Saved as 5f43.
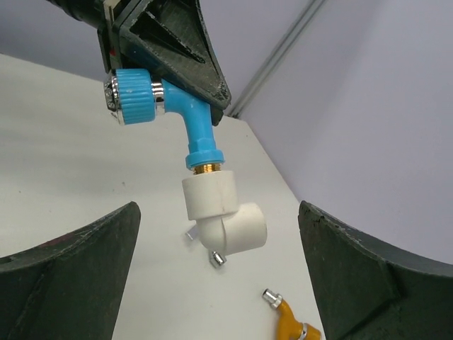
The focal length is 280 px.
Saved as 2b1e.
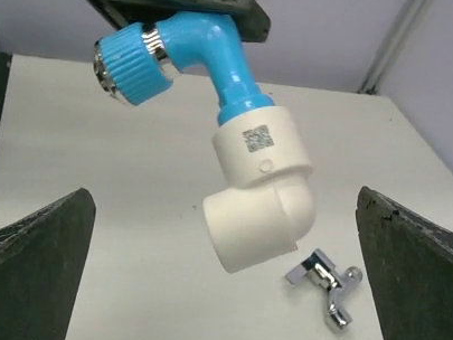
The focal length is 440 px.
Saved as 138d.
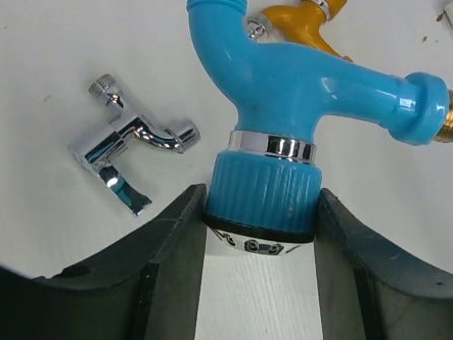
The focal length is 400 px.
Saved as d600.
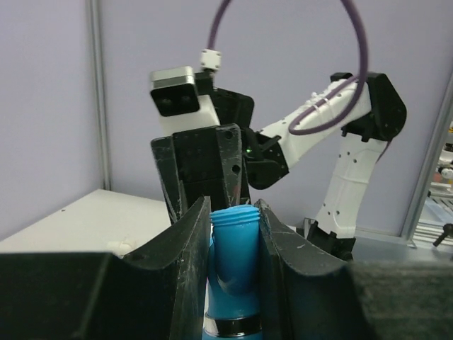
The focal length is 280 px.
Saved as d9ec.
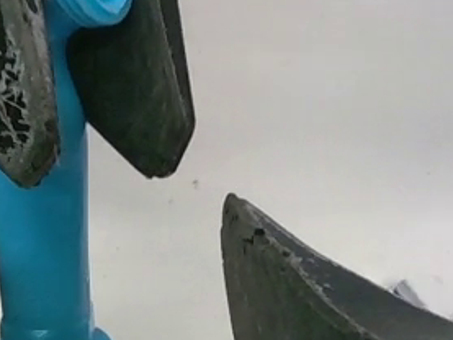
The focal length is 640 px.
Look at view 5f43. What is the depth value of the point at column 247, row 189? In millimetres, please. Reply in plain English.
I'd estimate 659 mm.

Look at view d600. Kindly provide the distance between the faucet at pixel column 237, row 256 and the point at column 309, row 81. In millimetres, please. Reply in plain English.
Looks like 754 mm.

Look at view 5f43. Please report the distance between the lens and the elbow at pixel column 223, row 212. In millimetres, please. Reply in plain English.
Estimated at 181 mm.

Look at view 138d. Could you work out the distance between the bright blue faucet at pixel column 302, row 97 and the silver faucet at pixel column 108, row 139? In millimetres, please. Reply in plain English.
Close to 182 mm.

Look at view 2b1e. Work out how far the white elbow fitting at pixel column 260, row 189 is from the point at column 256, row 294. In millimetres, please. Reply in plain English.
Approximately 308 mm.

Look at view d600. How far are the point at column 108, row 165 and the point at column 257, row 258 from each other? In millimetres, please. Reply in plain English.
roughly 1025 mm

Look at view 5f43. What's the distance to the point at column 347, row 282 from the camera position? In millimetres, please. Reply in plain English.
The camera is 92 mm from the point at column 347, row 282.

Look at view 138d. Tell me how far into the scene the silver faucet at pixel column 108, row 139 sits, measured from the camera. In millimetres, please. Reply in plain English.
About 275 mm.

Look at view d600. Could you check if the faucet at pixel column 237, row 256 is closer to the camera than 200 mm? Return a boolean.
true

